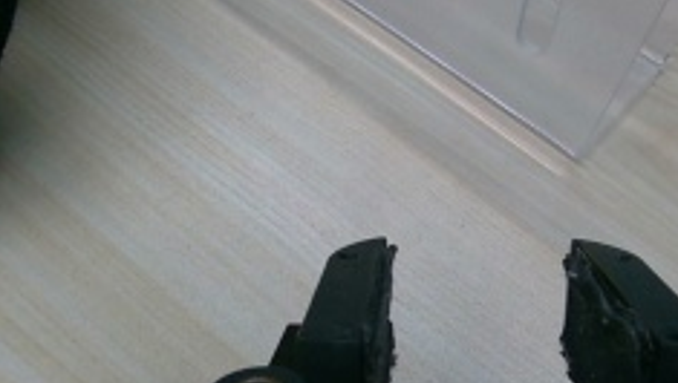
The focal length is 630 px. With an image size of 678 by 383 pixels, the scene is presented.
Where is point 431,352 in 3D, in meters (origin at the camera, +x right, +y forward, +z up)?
(0.024, 0.155, -0.041)

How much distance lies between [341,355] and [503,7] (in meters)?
0.135

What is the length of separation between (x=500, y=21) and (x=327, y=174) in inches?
2.63

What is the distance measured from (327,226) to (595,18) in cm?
8.9

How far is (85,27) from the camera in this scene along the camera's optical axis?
21.4 cm

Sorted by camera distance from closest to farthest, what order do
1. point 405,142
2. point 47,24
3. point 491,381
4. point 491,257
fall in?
1. point 491,381
2. point 491,257
3. point 405,142
4. point 47,24

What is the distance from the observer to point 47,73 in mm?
202

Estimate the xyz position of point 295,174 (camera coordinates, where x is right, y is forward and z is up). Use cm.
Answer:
(-1.2, 18.5, 0.5)

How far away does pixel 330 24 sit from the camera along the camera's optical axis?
22.2 cm

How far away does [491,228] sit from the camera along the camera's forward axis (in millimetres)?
177

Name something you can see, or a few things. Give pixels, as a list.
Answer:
- clear rack (535,7)

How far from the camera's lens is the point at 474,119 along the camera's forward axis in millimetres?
201

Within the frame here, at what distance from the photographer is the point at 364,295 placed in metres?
0.085

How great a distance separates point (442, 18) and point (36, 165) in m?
0.125

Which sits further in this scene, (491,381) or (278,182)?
(278,182)

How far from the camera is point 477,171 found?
0.620 ft

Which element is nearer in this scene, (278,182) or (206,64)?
(278,182)

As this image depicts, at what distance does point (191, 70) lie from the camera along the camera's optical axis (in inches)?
8.12
